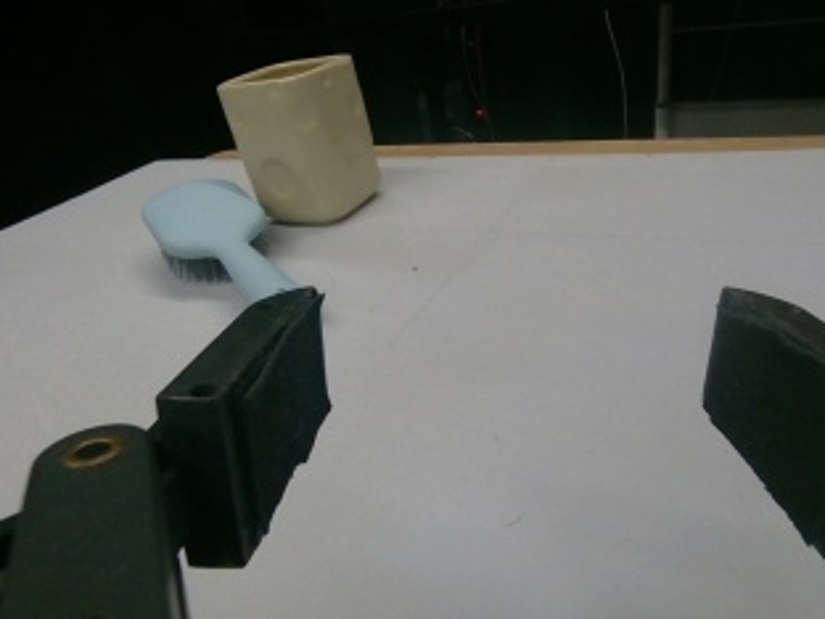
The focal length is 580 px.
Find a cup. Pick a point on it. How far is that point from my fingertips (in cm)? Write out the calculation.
Where the fingertips would meet: pixel (515, 343), depth ≈ 11.2 cm
Cup: pixel (294, 104), depth ≈ 38.3 cm
Ahead = object depth - fingertip depth = 38.3 - 11.2 = 27.1 cm
Right of the fingertips ≈ -12.6 cm
Down from the fingertips ≈ -14.3 cm
Distance = √(ahead² + right² + down²) = √(27.1² + (-12.6)² + (-14.3)²) = 33.1 cm
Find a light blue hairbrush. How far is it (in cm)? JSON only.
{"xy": [204, 220], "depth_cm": 37.5}
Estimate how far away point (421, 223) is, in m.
0.411
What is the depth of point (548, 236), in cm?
36.0
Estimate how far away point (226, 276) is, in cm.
38.4
